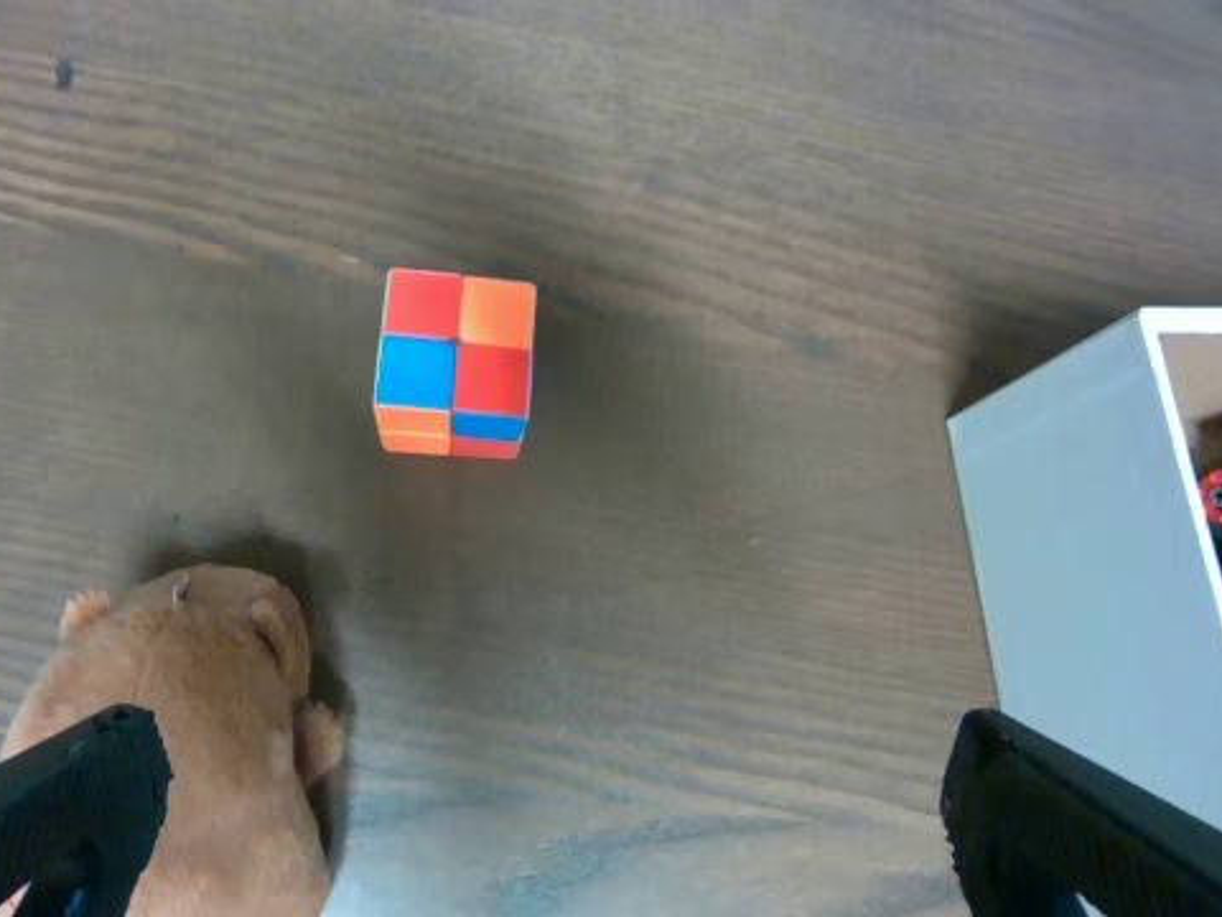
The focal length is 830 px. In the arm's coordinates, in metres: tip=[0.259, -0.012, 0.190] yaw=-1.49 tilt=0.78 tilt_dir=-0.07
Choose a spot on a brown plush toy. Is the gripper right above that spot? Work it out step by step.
Brown plush toy: at (189, 648)
Going straight down, the gripper lands at: (456, 737)
Error right in the picture ≈ -0.072 m
Error up in the picture ≈ 0.022 m
Picture right, in the arm's axes = (cos(yaw), sin(yaw)) = (cos(-1.49), sin(-1.49)) = (0.081, -0.997)
Picture up, in the arm's axes = (-sin(yaw), cos(yaw)) = (0.997, 0.081)
Move = error right × picture right + error up × picture up = -0.072 × (0.081, -0.997) + 0.022 × (0.997, 0.081) = (0.016, 0.074) m
Goal = tip + move = (0.259, -0.012) + (0.016, 0.074) = (0.275, 0.062) m
Length of the move = √(0.016² + 0.074²) = 0.076 m
Lined up (within 0.02 m)? 0.076 ≥ 0.02, so no
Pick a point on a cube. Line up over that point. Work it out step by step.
Cube: at (462, 319)
Going straight down, the gripper lands at: (456, 737)
Error right in the picture ≈ -0.005 m
Error up in the picture ≈ 0.131 m
Picture right, in the arm's axes = (cos(yaw), sin(yaw)) = (cos(-1.49), sin(-1.49)) = (0.081, -0.997)
Picture up, in the arm's axes = (-sin(yaw), cos(yaw)) = (0.997, 0.081)
Move = error right × picture right + error up × picture up = -0.005 × (0.081, -0.997) + 0.131 × (0.997, 0.081) = (0.130, 0.016) m
Goal = tip + move = (0.259, -0.012) + (0.130, 0.016) = (0.389, 0.004) m
Length of the move = √(0.130² + 0.016²) = 0.131 m
Lined up to begin with (within 0.02 m)? 0.131 ≥ 0.02, so no
